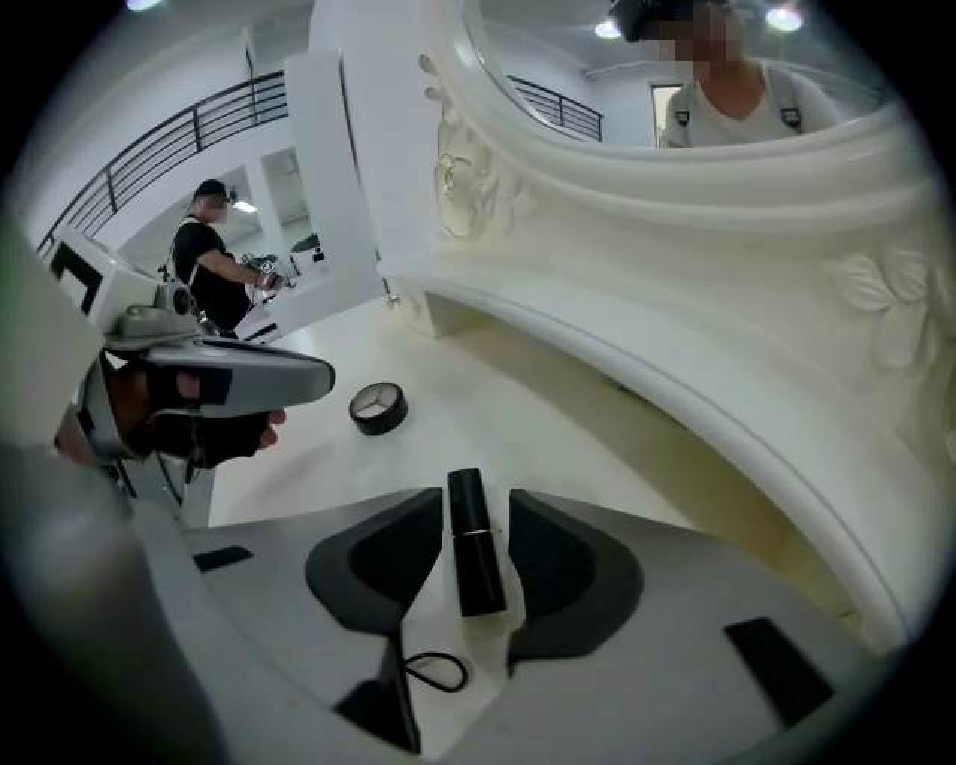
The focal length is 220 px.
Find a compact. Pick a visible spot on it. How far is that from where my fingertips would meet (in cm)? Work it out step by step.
Where the fingertips would meet: at (462, 486), depth ≈ 10.7 cm
Compact: at (377, 407), depth ≈ 17.9 cm
Ahead = object depth - fingertip depth = 17.9 - 10.7 = 7.2 cm
Right of the fingertips ≈ -7.6 cm
Down from the fingertips ≈ -3.1 cm
Straight-line distance = √(ahead² + right² + down²) = √(7.2² + (-7.6)² + (-3.1)²) = 10.9 cm
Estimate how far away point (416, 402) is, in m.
0.203
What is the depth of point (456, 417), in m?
0.184
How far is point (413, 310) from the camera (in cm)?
28.7
